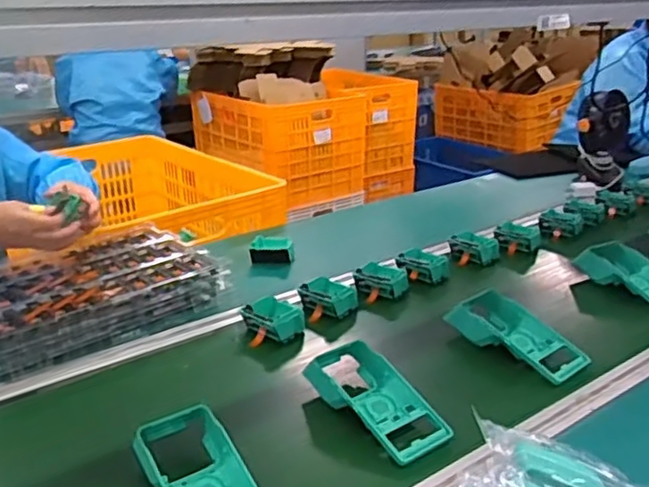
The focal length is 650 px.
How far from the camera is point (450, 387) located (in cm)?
95.8

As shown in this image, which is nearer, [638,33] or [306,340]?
[306,340]

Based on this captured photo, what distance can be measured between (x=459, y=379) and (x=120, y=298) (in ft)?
1.65

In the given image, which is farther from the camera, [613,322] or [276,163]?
[276,163]

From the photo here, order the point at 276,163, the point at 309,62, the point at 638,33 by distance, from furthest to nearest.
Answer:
the point at 309,62, the point at 276,163, the point at 638,33

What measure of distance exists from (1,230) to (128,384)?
293 mm

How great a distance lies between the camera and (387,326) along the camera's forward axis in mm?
1000

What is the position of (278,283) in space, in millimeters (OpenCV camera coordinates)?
(-80, 69, 1122)

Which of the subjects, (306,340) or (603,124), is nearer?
(306,340)

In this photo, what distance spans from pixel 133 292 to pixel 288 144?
5.319 ft

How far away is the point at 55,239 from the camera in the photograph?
94.2cm

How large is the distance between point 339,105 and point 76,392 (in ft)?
6.61

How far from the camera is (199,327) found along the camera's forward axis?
93.3 cm

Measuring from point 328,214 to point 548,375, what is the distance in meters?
1.87

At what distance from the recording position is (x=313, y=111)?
102.42 inches

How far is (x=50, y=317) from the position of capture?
853mm

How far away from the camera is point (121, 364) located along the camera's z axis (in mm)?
879

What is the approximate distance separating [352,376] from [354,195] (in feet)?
6.28

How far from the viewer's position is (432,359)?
0.97 metres

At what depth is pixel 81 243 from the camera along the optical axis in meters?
1.11

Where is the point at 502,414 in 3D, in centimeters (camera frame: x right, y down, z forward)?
(24.6, 23.7, 91.1)

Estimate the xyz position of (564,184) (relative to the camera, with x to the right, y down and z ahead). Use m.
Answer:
(0.627, -0.155, 1.717)

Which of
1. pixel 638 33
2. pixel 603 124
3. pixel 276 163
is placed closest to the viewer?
pixel 603 124
